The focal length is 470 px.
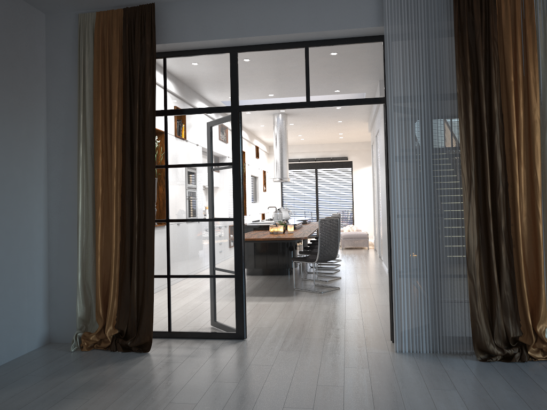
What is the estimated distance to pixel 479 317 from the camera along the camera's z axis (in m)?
3.58

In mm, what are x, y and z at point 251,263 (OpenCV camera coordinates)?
(-382, 1220, 8150)

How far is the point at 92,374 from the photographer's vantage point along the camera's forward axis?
351 centimetres

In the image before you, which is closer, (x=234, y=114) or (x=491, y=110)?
(x=491, y=110)

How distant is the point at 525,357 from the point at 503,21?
260 centimetres

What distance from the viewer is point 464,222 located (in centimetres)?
364

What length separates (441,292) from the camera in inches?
150

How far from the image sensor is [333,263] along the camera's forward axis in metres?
9.58

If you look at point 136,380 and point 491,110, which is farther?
point 491,110

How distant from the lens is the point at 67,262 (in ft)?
14.4

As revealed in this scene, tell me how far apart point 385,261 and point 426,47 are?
17.8 feet

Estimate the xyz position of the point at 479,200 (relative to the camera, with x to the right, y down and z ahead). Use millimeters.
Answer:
(1622, 66, 3720)

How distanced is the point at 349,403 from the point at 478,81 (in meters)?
2.58

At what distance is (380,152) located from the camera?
30.2ft

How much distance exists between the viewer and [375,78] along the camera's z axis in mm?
4200

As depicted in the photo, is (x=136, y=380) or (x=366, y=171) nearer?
(x=136, y=380)

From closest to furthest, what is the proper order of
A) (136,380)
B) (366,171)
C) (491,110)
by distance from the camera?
(136,380) < (491,110) < (366,171)

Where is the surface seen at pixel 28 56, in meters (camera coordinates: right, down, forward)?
(-2.18, -1.21, 4.21)

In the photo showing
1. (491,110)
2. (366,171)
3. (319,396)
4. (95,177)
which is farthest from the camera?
(366,171)

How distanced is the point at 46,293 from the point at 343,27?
358 cm

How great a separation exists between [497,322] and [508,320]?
0.12m

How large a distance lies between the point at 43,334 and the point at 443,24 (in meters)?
4.41

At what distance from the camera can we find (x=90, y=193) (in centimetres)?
427
